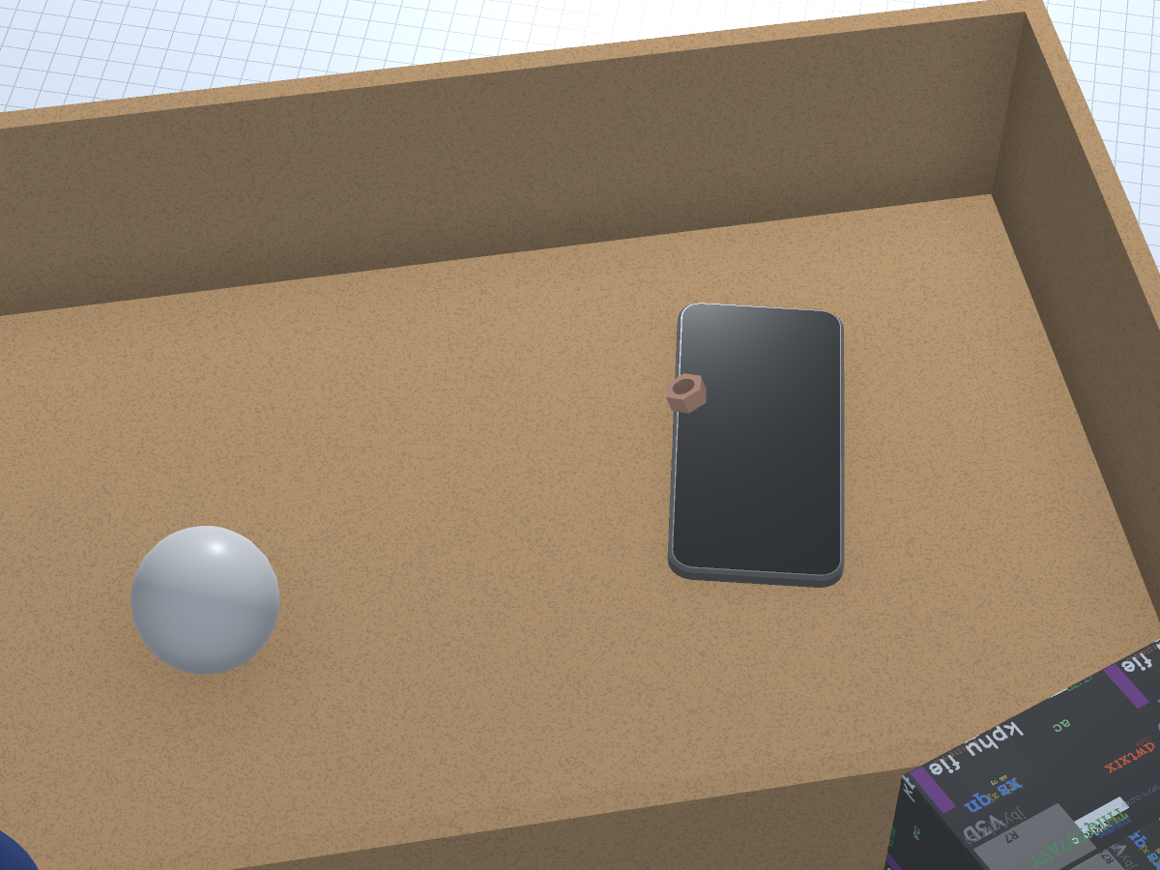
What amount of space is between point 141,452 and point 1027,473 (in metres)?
0.39

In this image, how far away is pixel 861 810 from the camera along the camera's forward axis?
1.27 metres

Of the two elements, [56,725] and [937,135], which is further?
[937,135]

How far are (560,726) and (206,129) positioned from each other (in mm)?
306

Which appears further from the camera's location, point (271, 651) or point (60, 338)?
point (60, 338)

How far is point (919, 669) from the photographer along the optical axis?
56.34 inches

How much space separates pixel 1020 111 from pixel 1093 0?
18.3 centimetres

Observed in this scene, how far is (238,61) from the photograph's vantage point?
1.66 m

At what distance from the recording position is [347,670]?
4.657 feet

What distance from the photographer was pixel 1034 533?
1.48 meters

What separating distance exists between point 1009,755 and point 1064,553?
0.34 meters

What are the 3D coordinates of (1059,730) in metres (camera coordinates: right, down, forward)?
(0.163, 0.101, 1.155)

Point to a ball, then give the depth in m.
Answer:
[205,600], 1.372 m

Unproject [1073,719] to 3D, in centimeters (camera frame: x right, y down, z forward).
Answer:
(16.8, 9.7, 115.8)

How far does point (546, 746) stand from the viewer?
1398mm

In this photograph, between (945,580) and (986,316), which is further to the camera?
(986,316)

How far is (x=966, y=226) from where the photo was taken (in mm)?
1601

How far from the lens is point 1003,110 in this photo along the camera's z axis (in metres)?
1.57
